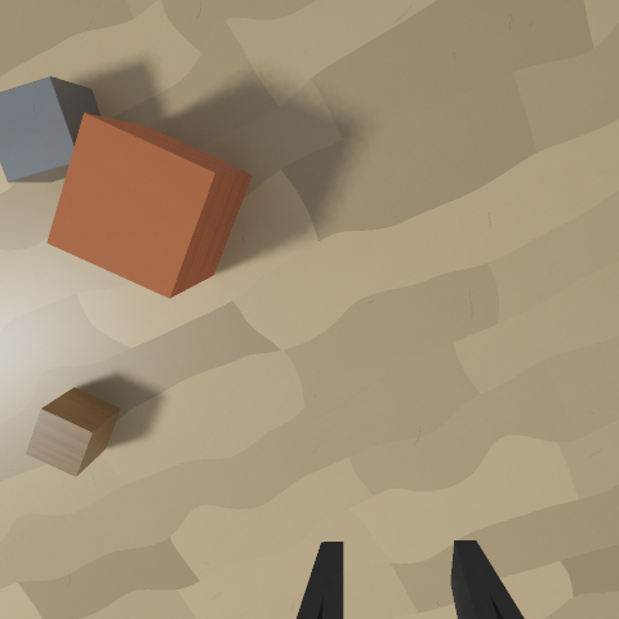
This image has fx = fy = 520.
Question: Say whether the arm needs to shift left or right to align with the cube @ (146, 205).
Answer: left

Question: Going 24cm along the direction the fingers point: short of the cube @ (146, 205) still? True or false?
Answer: false

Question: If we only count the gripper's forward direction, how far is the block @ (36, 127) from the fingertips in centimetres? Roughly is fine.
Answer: 13cm

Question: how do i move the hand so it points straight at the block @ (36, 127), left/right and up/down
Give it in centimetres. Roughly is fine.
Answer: left by 13cm; up by 8cm

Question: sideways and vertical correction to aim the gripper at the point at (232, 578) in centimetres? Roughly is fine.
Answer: left by 7cm; down by 15cm

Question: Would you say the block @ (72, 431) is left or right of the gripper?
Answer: left

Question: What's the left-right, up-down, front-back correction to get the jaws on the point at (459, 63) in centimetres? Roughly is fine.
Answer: right by 4cm; up by 10cm; forward by 15cm

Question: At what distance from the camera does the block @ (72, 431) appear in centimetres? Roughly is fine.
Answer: 23cm

